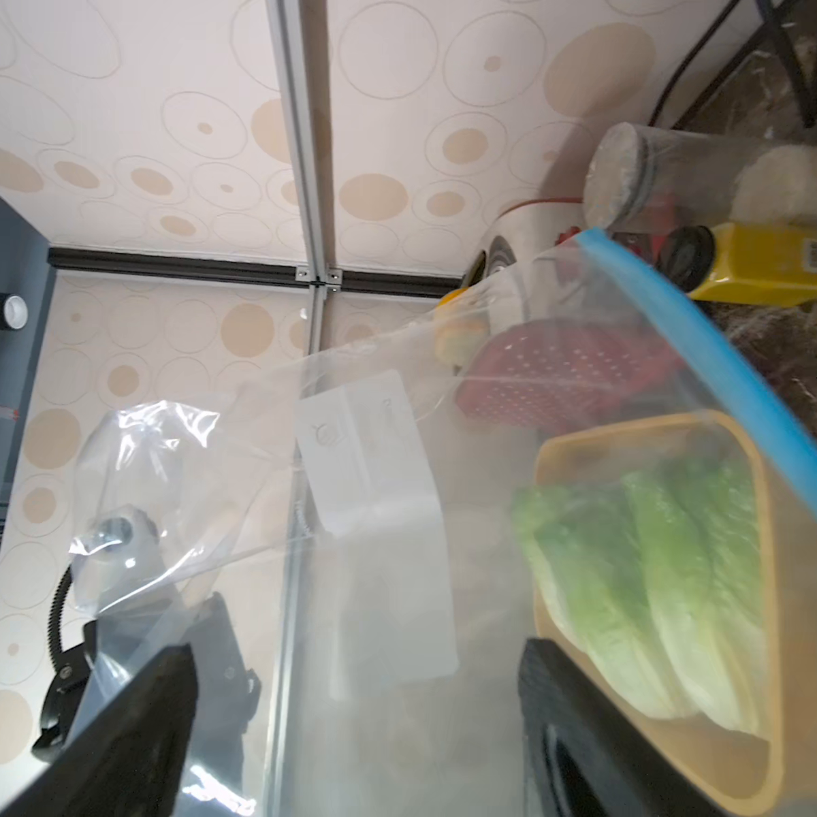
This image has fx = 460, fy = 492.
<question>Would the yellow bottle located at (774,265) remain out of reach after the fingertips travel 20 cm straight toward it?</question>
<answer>Yep</answer>
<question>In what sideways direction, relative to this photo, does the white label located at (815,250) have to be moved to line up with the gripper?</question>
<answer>Left</answer>
